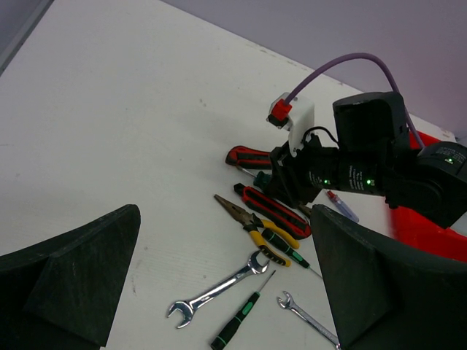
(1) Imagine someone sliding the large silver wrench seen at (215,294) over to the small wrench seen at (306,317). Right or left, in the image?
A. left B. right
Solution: B. right
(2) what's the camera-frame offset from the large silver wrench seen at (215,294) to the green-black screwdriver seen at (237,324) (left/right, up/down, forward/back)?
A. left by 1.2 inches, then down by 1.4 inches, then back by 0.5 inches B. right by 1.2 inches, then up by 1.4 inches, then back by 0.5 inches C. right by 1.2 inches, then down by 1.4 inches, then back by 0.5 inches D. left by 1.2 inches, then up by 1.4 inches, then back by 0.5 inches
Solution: C. right by 1.2 inches, then down by 1.4 inches, then back by 0.5 inches
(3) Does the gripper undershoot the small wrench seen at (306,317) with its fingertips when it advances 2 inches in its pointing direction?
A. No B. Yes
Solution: A. No
